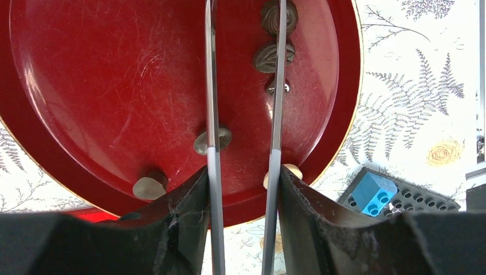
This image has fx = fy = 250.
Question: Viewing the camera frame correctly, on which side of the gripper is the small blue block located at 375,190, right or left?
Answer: right

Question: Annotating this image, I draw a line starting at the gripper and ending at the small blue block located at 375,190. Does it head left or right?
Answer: right

